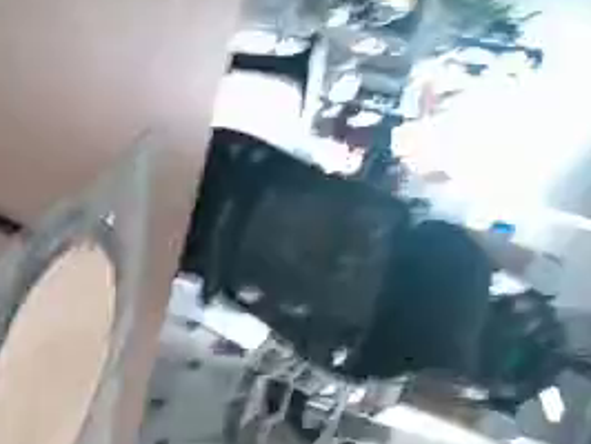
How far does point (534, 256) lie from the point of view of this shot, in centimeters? 224 centimeters.
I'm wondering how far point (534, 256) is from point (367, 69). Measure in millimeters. 3356 millimeters.
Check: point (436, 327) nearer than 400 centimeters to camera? Yes.
